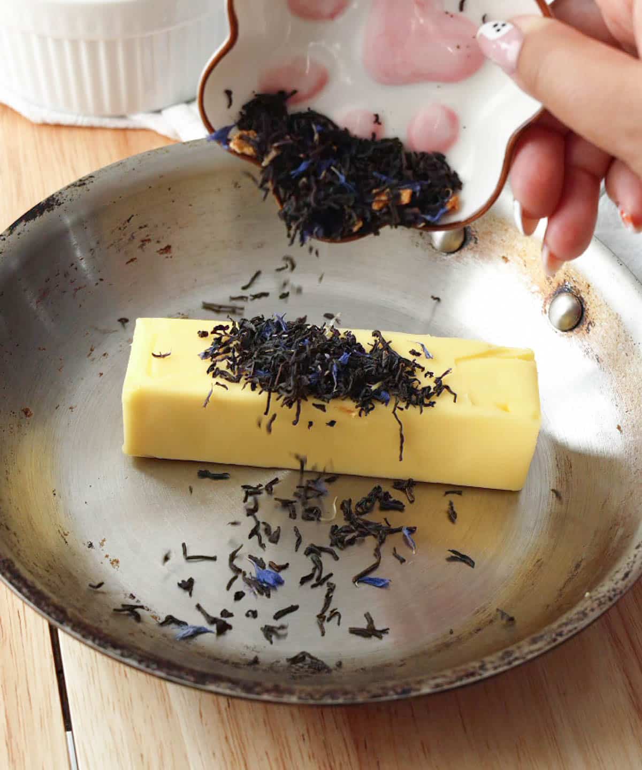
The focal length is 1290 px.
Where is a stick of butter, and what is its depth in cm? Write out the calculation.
Location: (335, 432)
Endpoints: (122, 401), (539, 426)
Span in the image = √((539 - 122)² + (426 - 401)²) = 418 px
Actual span ≈ 11.9 cm
Depth = focal length · actual span / span in the image = 1290 · 11.9 / 418 = 36.7 cm
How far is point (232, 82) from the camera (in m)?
0.34
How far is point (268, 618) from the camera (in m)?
0.35
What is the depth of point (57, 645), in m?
0.34
